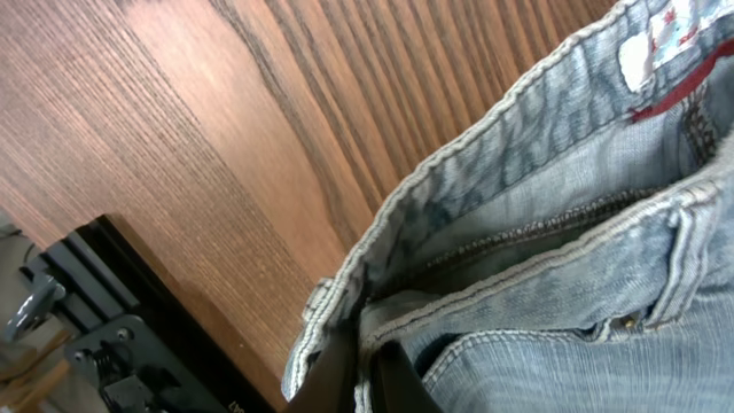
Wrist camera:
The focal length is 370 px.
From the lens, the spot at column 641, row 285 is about 15.1 centimeters away.
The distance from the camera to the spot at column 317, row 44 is 15.5 centimeters.
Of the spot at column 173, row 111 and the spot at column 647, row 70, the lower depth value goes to the spot at column 647, row 70.
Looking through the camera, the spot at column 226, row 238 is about 19.9 centimeters away.
